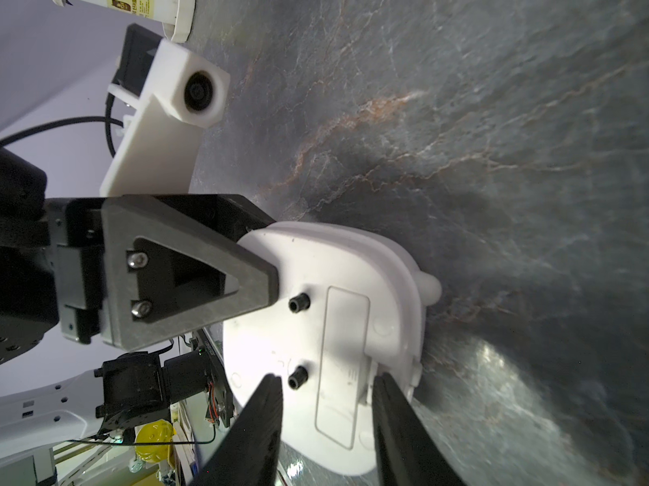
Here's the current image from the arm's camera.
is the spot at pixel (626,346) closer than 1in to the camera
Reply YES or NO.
NO
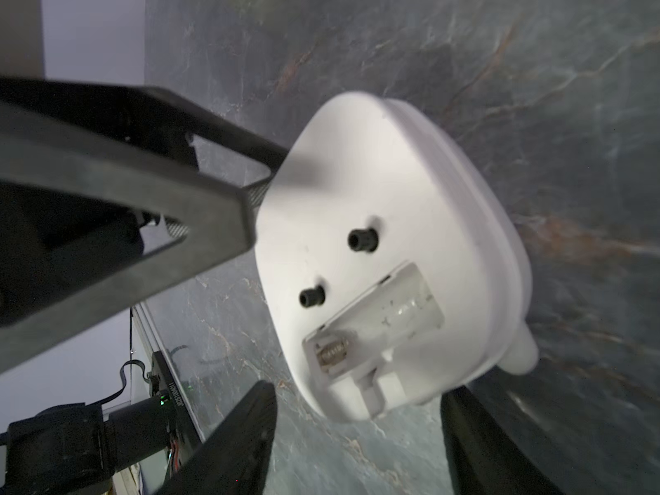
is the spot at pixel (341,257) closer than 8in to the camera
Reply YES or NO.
YES
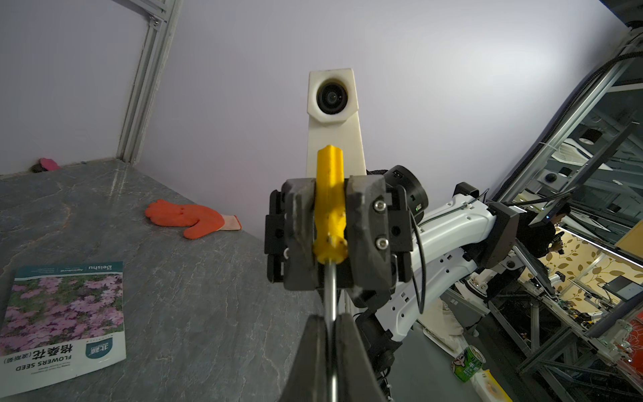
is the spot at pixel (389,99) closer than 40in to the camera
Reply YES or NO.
YES
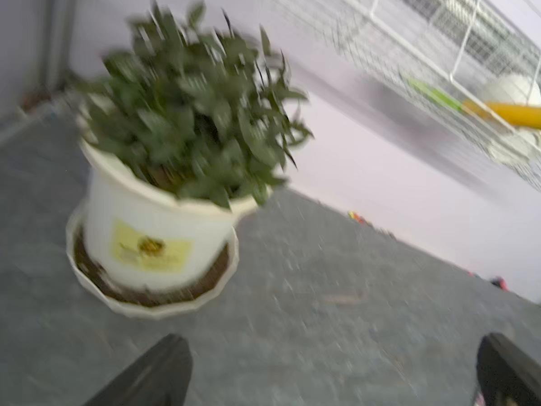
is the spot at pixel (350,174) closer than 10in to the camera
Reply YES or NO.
NO
